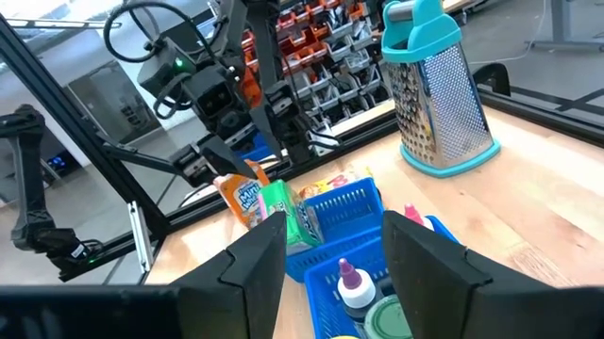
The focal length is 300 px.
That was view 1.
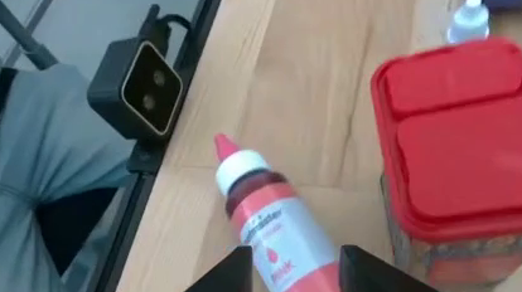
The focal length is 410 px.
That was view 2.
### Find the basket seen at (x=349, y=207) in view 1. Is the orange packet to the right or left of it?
Left

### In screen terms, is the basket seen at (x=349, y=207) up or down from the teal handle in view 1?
Down

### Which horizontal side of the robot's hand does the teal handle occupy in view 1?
Right

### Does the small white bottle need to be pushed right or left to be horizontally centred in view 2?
Left

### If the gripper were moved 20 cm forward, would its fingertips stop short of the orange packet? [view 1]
Yes

